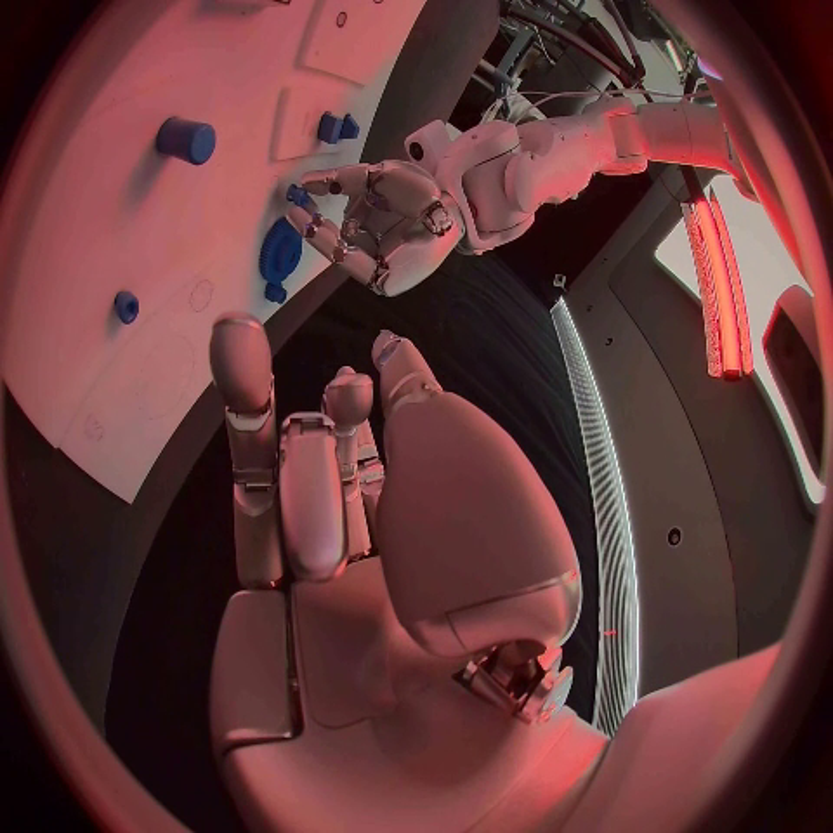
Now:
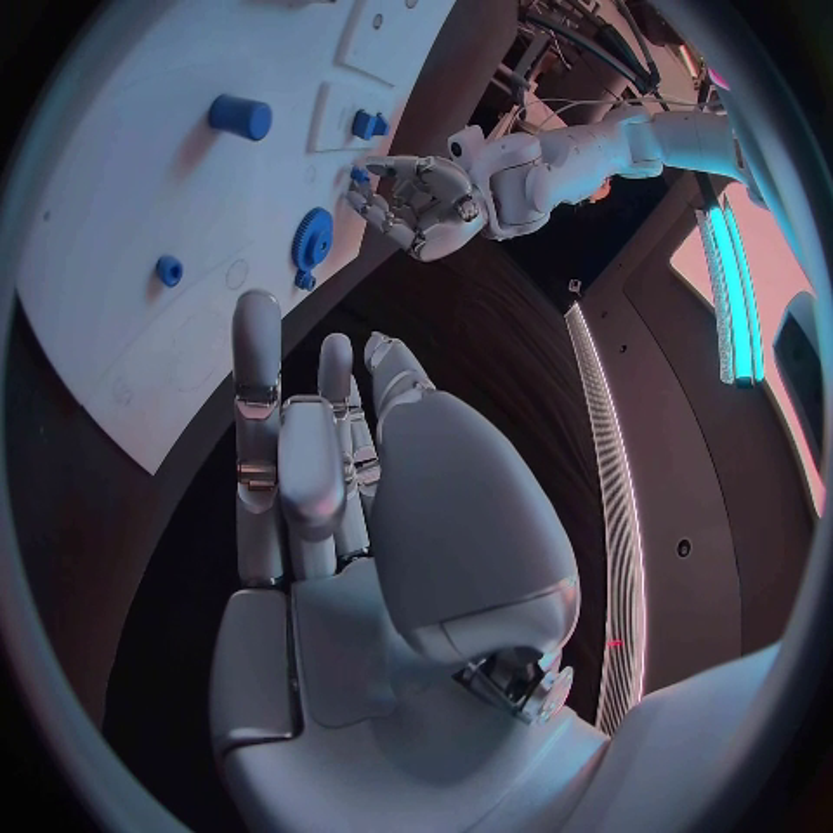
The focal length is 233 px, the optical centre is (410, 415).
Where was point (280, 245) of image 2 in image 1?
[246, 260]
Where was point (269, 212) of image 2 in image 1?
[232, 229]
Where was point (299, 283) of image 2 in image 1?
[269, 296]
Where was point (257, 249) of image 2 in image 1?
[221, 267]
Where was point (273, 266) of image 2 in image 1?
[241, 283]
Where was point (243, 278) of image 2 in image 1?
[208, 298]
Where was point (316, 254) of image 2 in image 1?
[285, 266]
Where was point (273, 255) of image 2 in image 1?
[239, 272]
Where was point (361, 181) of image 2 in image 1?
moved
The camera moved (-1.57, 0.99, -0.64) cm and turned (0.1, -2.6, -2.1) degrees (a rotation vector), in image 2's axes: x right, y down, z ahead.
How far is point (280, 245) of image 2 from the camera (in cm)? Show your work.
Match in image 1: (246, 260)
Lens distortion: too large to triangulate
Depth ≈ 17.7 cm
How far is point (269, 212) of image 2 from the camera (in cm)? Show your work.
Match in image 1: (232, 229)
Lens distortion: too large to triangulate
Depth ≈ 14.5 cm
